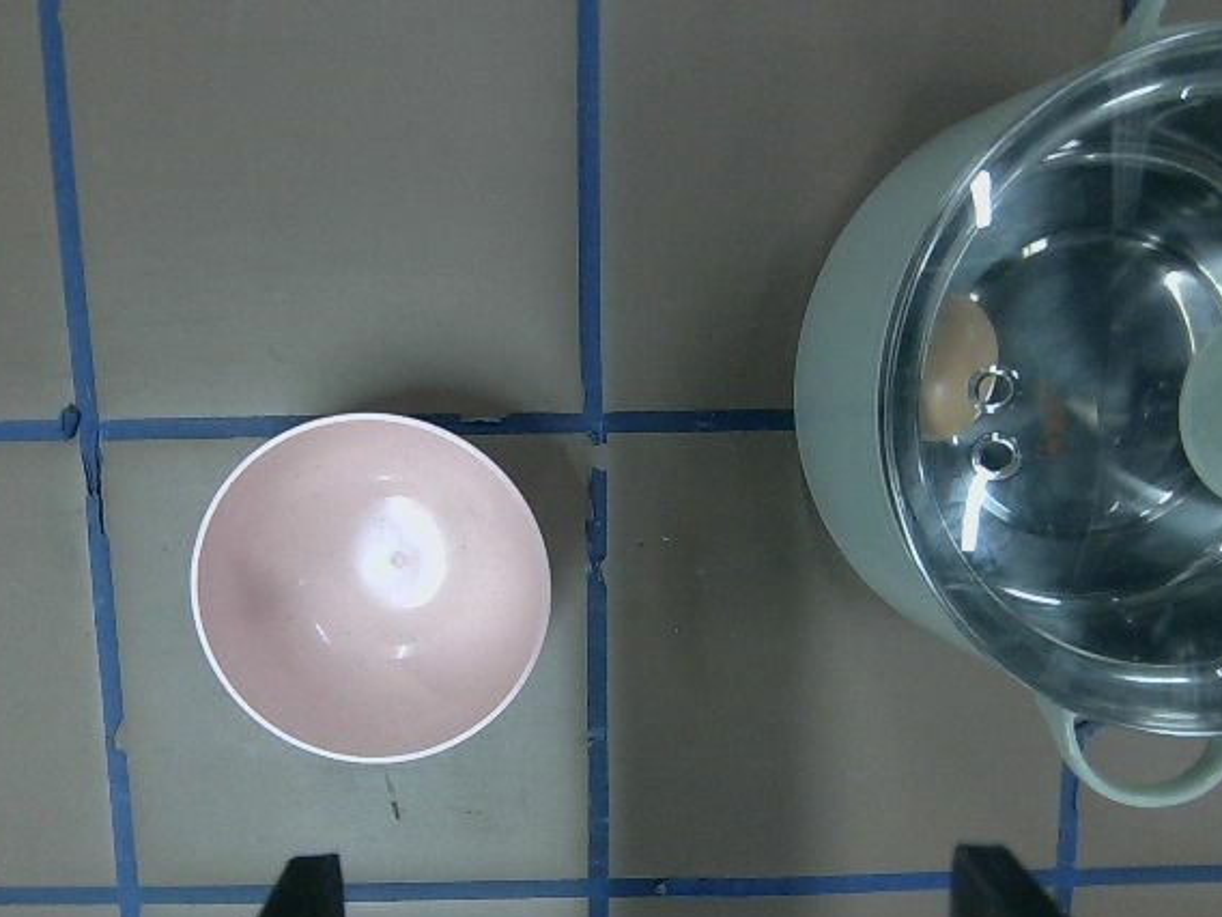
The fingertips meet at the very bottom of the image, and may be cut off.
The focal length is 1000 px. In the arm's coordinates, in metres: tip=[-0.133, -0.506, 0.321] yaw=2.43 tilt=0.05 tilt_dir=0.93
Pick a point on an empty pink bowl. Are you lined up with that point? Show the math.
Empty pink bowl: pixel (368, 588)
Going straight down, the gripper lands at: (587, 538)
Gap right in the image ≈ -0.104 m
Gap up in the image ≈ -0.022 m
Image right, in the arm's axes = (cos(yaw), sin(yaw)) = (cos(2.43), sin(2.43)) = (-0.757, 0.653)
Image up, in the arm's axes = (-sin(yaw), cos(yaw)) = (-0.653, -0.757)
Move = gap right × image right + gap up × image up = -0.104 × (-0.757, 0.653) + (-0.022) × (-0.653, -0.757) = (0.093, -0.051) m
Target = tip + move = (-0.133, -0.506) + (0.093, -0.051) = (-0.040, -0.557) m
Distance to move = √(0.093² + (-0.051)²) = 0.106 m
Lined up (within 0.02 m)? 0.106 ≥ 0.02, so no
